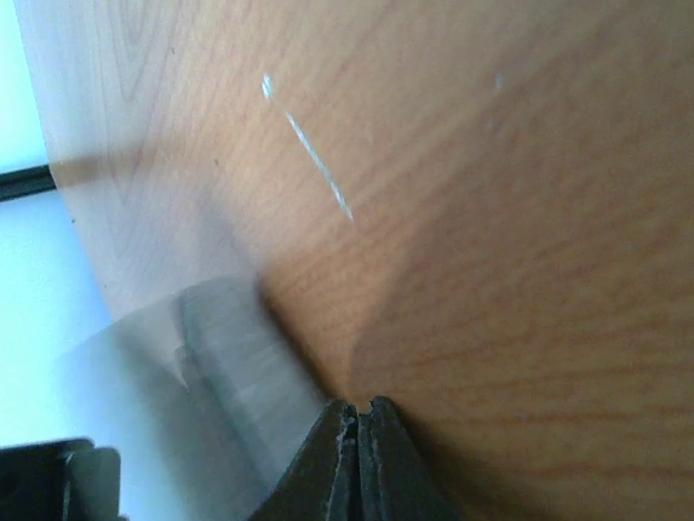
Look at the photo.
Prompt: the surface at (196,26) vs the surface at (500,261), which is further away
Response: The surface at (196,26)

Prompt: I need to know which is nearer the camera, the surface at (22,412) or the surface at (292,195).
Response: The surface at (292,195)

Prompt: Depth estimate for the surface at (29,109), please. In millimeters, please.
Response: About 526mm

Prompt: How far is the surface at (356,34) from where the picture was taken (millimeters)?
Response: About 64mm

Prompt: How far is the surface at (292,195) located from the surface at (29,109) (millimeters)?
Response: About 572mm

